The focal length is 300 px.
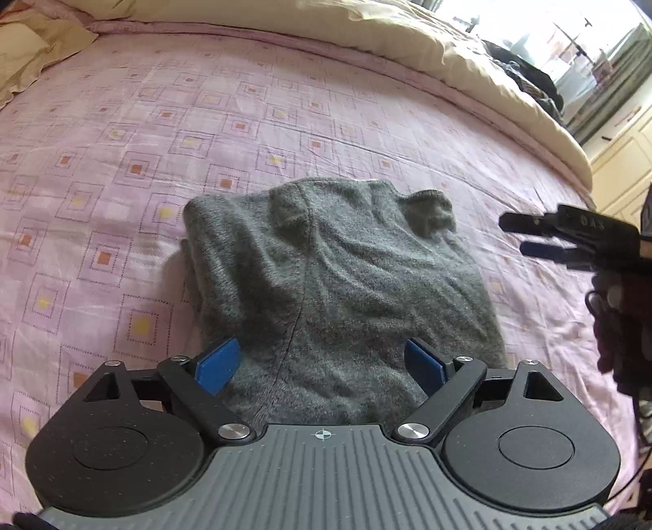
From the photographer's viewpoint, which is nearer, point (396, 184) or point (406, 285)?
point (406, 285)

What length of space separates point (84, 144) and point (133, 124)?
0.057m

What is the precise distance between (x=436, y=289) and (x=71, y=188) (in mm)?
311

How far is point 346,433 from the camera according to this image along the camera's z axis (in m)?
0.062

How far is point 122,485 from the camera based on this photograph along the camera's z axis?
0.037 meters

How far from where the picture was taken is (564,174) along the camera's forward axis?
0.680 m

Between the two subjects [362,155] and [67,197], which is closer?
[67,197]

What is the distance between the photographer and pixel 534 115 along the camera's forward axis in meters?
0.581

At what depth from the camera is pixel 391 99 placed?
439mm

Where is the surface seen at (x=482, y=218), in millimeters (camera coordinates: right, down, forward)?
(209, -71, 357)

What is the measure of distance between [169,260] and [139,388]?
0.132m

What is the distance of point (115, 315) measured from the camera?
16.6 cm

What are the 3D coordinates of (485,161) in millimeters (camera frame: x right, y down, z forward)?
(288, -197, 458)

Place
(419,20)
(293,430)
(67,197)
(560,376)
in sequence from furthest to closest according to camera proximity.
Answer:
(419,20) → (560,376) → (67,197) → (293,430)

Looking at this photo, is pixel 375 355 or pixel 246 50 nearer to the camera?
pixel 375 355

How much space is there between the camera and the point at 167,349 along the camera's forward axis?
0.559ft

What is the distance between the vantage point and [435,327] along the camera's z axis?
0.194m

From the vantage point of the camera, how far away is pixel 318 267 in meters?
0.194

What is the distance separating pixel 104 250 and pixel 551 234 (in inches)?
13.05

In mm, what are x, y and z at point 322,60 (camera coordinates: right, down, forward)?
(-1, -371, 439)

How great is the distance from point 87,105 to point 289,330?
34.7 cm

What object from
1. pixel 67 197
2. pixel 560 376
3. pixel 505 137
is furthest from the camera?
pixel 505 137

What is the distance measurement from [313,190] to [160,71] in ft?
0.979
